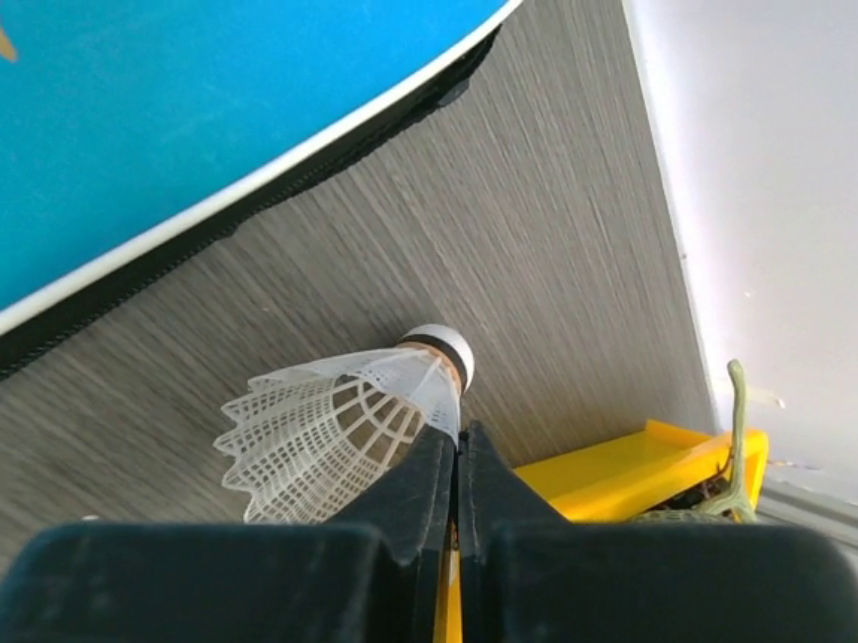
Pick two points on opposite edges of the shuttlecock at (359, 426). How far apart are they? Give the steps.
Real span ≈ 6.3 cm
Endpoints: (233, 466), (461, 395)
Span in pixels = √((461 - 233)² + (466 - 395)²) = 239 px
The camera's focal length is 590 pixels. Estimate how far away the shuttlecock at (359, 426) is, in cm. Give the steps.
Depth = focal length · real span / span in pixels = 590 · 6.3 / 239 = 15.6 cm
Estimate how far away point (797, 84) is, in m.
0.258
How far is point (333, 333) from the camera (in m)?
0.173
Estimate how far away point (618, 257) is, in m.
0.285
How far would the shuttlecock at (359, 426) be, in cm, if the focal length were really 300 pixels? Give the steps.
Depth = focal length · real span / span in pixels = 300 · 6.3 / 239 = 7.9 cm
